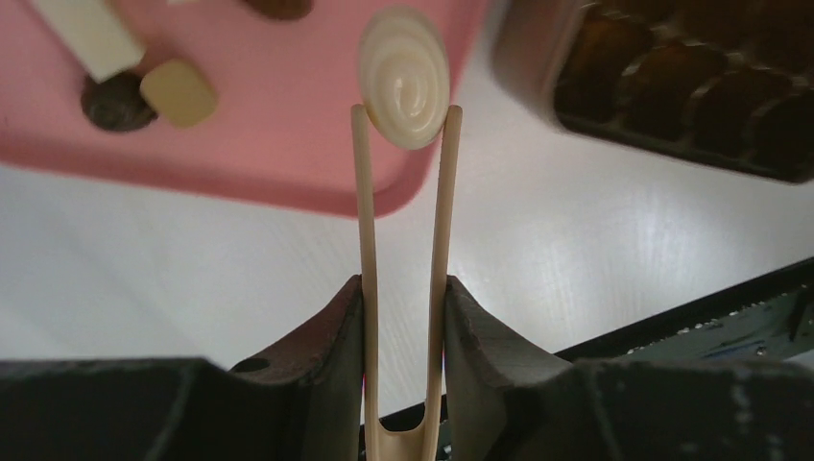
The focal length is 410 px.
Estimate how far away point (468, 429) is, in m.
0.070
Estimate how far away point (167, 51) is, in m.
0.180
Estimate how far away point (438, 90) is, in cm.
10.6
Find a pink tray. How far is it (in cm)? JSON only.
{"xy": [267, 154], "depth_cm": 21.5}
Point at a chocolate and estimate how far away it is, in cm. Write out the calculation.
Location: (117, 110)
Opposite edges: (112, 77), (122, 131)
Size in pixels = sqrt((122 - 112)**2 + (131 - 77)**2) = 55 px
Real size ~ 2.2 cm
Depth = focal length * real size / size in pixels = 410 * 2.2 / 55 = 16.4 cm
